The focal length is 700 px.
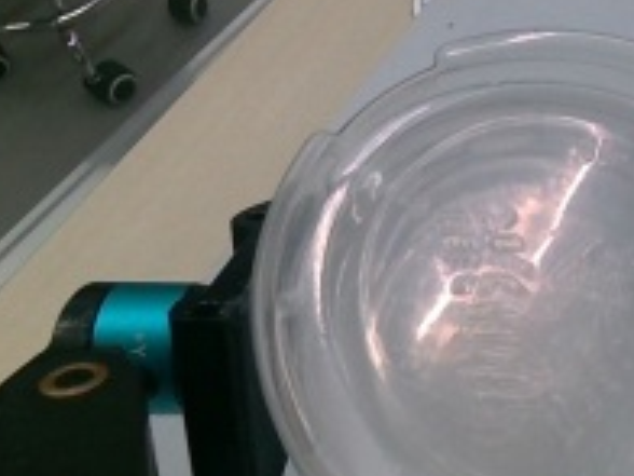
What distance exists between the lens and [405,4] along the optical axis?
33.8 cm

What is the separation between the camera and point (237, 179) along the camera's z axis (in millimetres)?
308

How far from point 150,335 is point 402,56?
0.23m

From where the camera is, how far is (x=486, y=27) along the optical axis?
29.9cm

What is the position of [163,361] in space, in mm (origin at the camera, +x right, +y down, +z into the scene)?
(-18, 15, 88)

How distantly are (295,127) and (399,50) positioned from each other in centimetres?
5.7

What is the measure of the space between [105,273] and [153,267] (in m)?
0.02

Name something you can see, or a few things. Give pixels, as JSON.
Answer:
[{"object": "clear round lid", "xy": [551, 338]}]

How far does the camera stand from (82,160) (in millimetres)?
1106

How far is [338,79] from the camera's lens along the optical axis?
1.063 feet

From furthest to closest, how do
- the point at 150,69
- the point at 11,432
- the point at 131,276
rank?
the point at 150,69 → the point at 131,276 → the point at 11,432

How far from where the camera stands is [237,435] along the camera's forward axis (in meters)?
0.09

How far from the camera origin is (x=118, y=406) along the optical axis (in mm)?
72

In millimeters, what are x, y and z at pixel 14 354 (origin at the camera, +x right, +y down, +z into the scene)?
(-111, 44, 287)

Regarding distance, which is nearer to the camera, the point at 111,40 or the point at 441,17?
the point at 441,17

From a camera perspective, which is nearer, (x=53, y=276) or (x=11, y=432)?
(x=11, y=432)

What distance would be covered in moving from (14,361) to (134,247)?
0.194ft

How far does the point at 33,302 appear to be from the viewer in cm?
29.6
